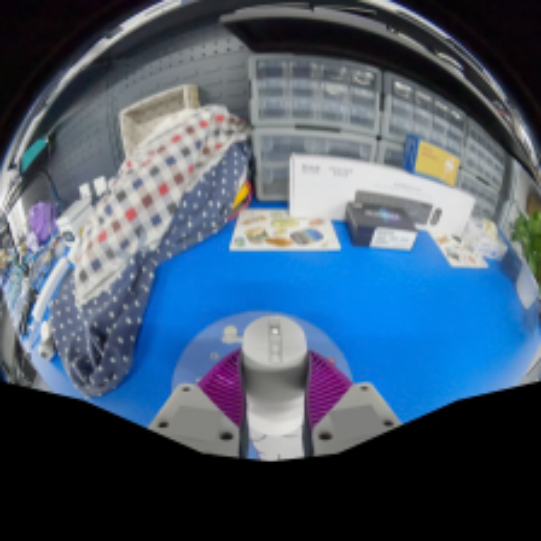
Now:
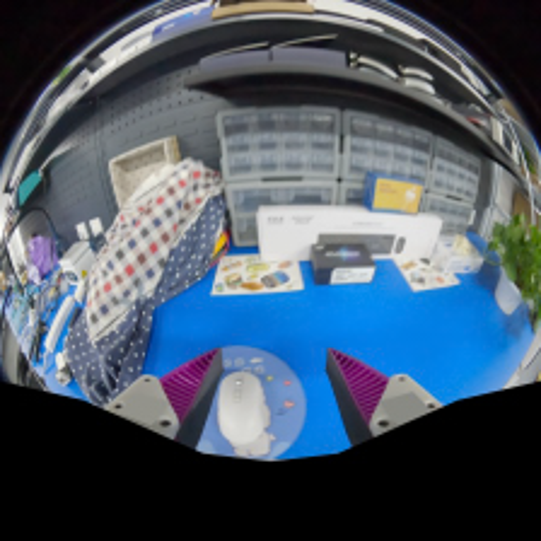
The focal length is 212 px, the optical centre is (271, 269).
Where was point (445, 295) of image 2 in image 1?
[476, 277]
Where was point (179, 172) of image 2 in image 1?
[200, 114]
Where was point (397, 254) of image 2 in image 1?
[432, 226]
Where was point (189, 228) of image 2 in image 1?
[208, 171]
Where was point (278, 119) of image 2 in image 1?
[317, 68]
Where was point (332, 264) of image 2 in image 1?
[373, 223]
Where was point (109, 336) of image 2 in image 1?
[99, 298]
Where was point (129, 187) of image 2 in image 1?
[139, 138]
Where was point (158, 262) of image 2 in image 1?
[167, 206]
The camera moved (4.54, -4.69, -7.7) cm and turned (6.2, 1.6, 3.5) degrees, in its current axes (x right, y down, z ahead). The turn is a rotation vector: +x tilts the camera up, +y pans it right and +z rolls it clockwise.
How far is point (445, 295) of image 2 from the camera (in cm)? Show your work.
In image 1: (476, 277)
Lens distortion: too large to triangulate
Depth ≈ 40.5 cm
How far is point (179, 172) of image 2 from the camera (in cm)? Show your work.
In image 1: (200, 114)
Lens distortion: too large to triangulate
Depth ≈ 44.9 cm
